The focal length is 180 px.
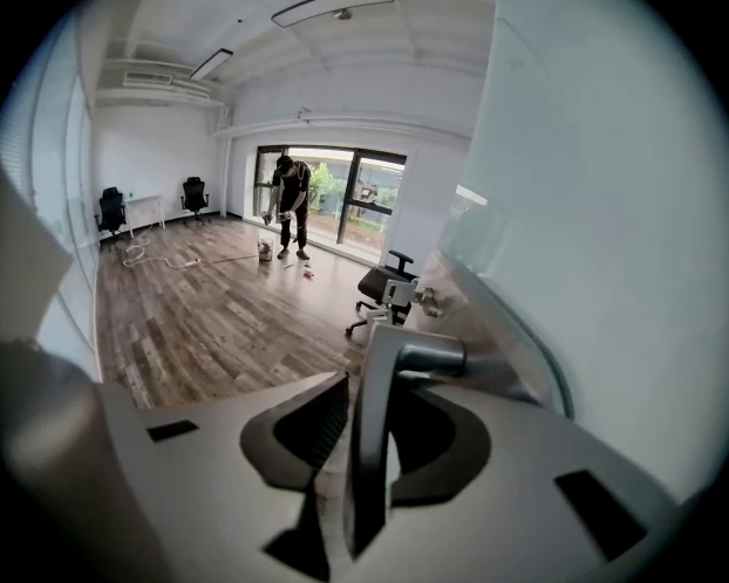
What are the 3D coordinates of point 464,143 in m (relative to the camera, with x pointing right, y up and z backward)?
(1.267, 1.858, -1.651)

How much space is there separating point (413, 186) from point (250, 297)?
251.7 centimetres

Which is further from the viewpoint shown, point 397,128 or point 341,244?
point 341,244

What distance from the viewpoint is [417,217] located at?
7.889 ft

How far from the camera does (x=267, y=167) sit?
3309 millimetres

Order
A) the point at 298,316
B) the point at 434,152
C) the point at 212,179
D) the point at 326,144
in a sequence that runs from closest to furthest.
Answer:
1. the point at 298,316
2. the point at 434,152
3. the point at 326,144
4. the point at 212,179

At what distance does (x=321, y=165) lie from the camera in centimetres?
291.1

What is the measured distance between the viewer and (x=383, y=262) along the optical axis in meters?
3.00

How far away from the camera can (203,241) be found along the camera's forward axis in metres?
2.39

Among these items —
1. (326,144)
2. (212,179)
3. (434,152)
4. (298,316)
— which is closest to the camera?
(298,316)

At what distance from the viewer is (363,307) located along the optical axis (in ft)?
6.53

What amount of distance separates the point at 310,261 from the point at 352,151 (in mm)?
2060

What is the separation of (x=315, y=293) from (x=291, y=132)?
3340mm

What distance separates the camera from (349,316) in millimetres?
1781

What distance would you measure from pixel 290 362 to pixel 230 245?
2.55 metres

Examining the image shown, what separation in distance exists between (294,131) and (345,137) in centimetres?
120.3

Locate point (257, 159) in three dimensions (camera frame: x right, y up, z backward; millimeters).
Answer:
(-2602, 3208, -3292)

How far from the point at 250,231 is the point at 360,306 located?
3.05m

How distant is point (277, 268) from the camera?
223.6cm

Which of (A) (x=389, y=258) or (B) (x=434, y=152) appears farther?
(A) (x=389, y=258)

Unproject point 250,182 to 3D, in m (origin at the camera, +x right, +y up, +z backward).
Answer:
(-2.790, 2.680, -3.449)

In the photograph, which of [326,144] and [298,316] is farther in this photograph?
[326,144]

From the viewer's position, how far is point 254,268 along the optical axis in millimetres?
2101
